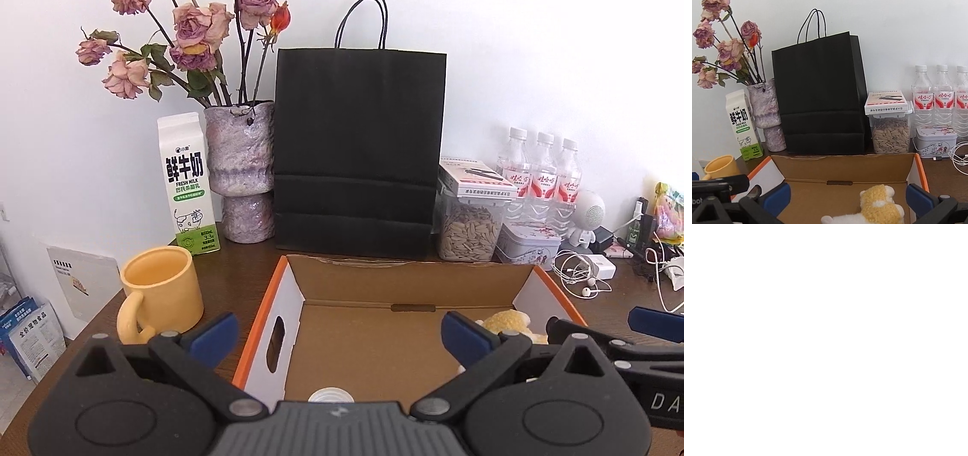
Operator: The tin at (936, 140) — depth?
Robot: About 39.7cm from the camera.
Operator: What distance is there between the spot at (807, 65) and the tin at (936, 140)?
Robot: 38.6cm
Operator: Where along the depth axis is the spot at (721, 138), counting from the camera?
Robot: 89.6cm.
